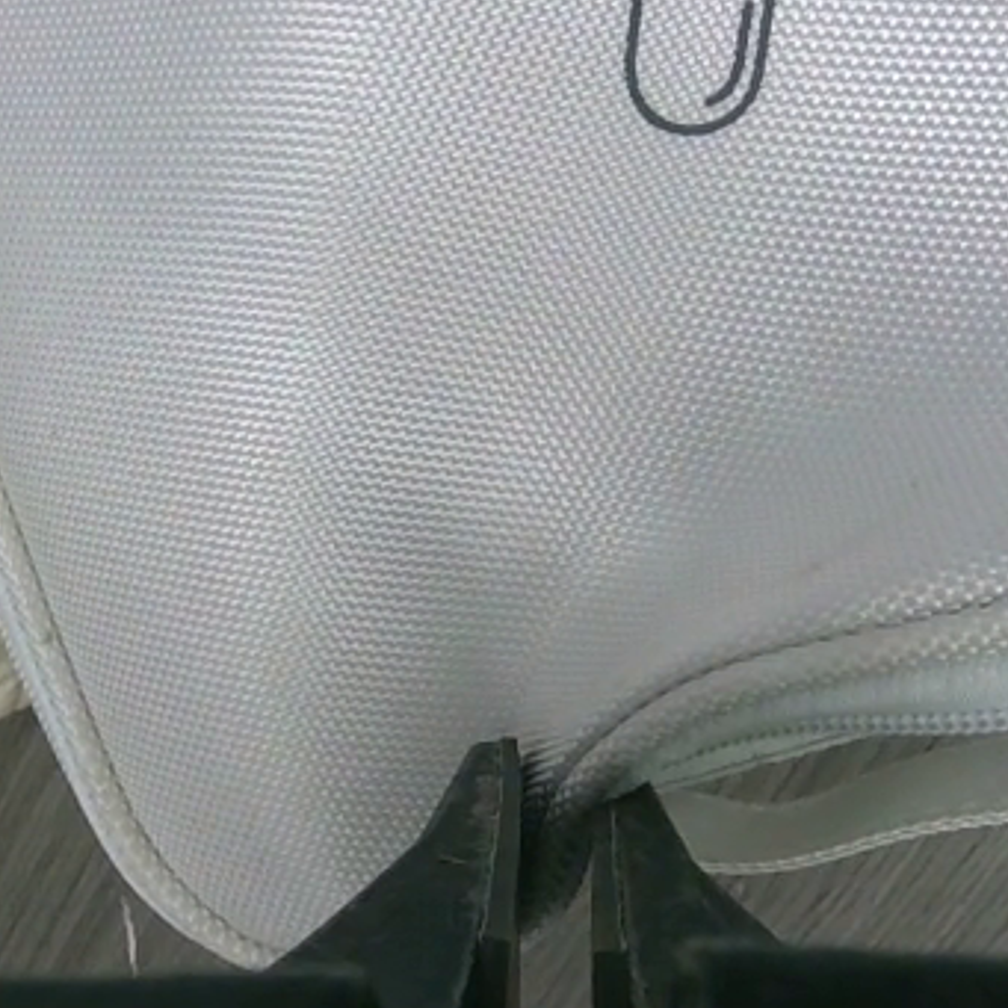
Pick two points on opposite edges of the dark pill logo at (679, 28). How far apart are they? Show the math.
True size ≈ 1.5 cm
Edge pixels: (629, 22), (767, 40)
Size in pixels = √((767 − 629)² + (40 − 22)²) = 139 px
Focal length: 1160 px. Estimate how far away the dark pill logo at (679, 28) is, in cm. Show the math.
Depth = focal length × true size / size in pixels = 1160 × 1.5 / 139 = 12.5 cm
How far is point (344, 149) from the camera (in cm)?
13.4
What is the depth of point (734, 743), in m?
0.13
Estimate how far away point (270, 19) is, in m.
0.13
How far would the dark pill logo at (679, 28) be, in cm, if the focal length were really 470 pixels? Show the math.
Depth = focal length × true size / size in pixels = 470 × 1.5 / 139 = 5.1 cm
